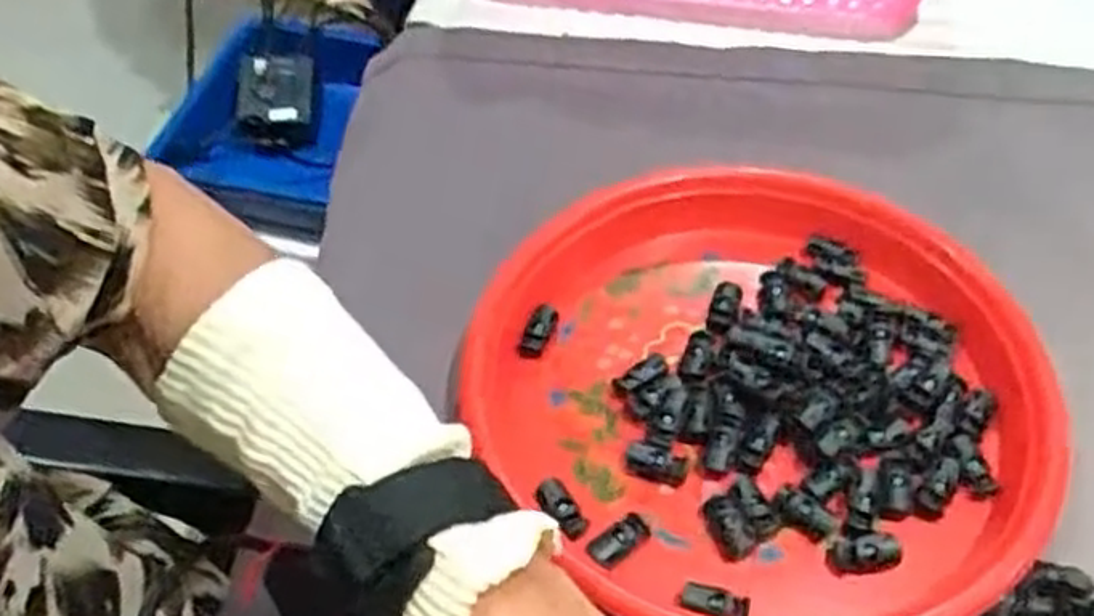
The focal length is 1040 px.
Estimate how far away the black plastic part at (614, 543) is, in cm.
43.0
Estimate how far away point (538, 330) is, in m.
0.495
